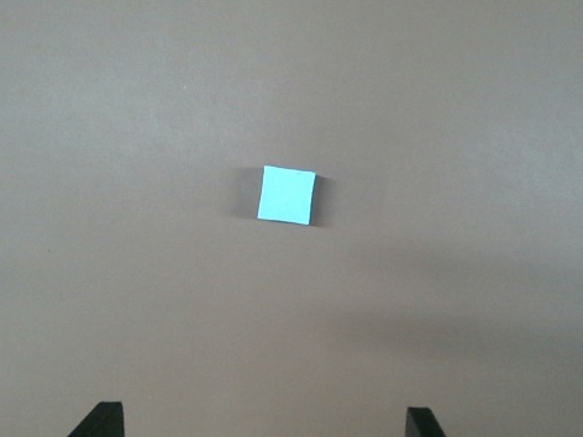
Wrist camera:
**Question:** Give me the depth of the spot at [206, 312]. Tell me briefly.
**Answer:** The depth is 61.4 cm.

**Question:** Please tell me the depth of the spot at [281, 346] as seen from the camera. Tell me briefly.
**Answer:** Estimated at 61.5 cm.

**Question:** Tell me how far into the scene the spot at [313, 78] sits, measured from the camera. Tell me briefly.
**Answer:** About 59.4 cm.

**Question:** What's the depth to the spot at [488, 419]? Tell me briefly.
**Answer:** Roughly 61.3 cm from the viewpoint.

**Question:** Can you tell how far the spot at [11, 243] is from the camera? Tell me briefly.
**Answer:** Approximately 61.4 cm.

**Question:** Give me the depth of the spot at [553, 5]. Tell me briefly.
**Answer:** The spot at [553, 5] sits about 58.3 cm away.

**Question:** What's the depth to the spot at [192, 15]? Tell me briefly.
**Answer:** Somewhere near 59.3 cm.

